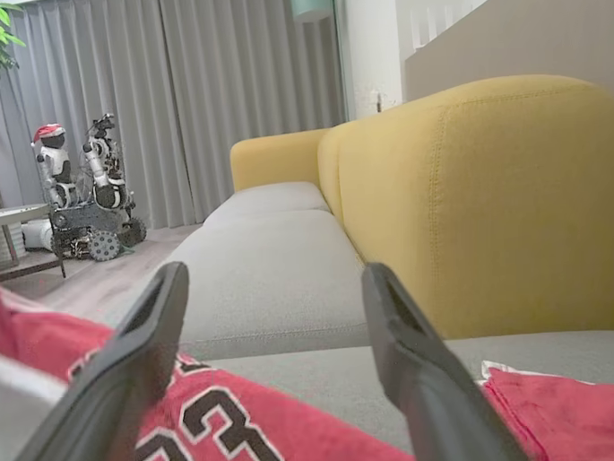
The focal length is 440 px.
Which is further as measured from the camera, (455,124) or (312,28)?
(312,28)

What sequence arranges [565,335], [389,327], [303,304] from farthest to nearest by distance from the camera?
1. [303,304]
2. [565,335]
3. [389,327]

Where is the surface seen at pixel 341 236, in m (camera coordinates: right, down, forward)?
(0.096, 0.017, 1.279)

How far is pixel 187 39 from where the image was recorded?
3588 mm

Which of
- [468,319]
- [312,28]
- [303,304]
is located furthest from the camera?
[312,28]

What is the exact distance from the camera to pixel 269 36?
142.36 inches

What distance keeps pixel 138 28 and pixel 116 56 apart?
0.971ft

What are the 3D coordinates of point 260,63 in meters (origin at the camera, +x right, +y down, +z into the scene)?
(-0.387, -1.379, 3.653)

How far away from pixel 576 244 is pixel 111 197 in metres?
2.913

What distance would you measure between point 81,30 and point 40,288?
235.7cm

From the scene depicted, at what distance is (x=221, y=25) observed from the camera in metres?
3.582

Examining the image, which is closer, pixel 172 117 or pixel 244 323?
pixel 244 323

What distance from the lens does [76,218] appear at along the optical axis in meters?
3.015

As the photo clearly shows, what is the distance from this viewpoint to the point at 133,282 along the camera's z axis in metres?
2.274

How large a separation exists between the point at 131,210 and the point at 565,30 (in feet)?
9.838

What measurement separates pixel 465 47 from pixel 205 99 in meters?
2.834

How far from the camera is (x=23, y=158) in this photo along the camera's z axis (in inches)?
145.02

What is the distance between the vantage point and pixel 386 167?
2.707 ft

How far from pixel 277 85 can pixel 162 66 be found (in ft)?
3.184

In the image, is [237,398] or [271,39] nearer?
[237,398]

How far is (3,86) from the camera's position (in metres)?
3.588

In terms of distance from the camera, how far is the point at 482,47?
44.56 inches

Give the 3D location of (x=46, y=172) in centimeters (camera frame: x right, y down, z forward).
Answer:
(-208.8, -46.5, 338.1)
